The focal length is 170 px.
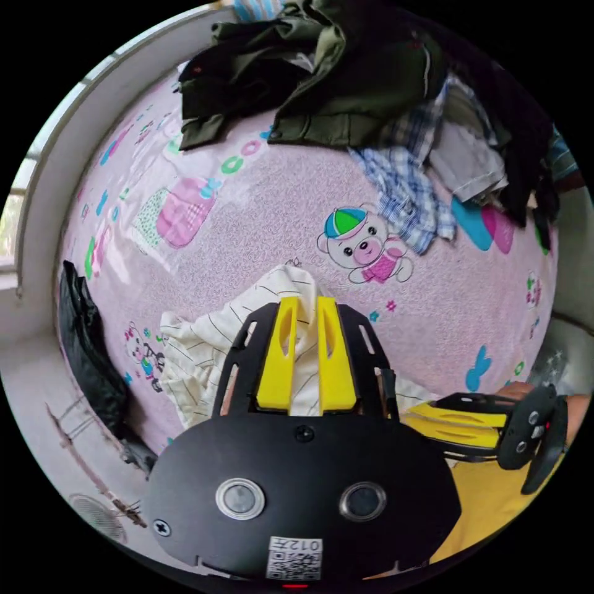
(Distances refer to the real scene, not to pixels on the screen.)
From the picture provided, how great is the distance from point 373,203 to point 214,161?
0.881ft

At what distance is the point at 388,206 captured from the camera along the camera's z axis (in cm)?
19.3

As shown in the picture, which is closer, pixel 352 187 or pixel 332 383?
pixel 332 383

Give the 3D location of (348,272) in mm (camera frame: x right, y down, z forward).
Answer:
(61, -37, 212)

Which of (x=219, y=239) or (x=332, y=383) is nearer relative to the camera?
(x=332, y=383)

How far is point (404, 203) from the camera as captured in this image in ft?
0.61

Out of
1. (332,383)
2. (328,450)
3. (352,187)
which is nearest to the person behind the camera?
(328,450)

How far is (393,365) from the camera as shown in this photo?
213 millimetres

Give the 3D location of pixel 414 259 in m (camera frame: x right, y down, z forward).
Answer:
(0.156, -0.057, 0.203)

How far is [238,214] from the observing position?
221 mm

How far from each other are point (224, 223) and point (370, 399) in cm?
26.4

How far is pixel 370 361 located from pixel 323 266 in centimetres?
15.6

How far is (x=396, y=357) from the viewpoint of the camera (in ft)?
0.70

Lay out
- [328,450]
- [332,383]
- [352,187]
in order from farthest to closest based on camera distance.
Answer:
[352,187] > [332,383] > [328,450]

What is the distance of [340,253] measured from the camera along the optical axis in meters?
0.21

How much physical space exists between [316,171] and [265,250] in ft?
0.45

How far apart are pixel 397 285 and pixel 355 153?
0.20m

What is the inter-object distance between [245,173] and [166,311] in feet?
0.86

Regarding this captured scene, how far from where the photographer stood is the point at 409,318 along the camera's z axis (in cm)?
20.9

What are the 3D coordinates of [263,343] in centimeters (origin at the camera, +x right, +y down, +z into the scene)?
(-1.8, 2.1, 8.4)

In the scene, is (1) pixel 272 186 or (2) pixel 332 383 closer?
(2) pixel 332 383

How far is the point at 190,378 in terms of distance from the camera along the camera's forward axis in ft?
0.76

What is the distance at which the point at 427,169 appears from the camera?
0.592 feet
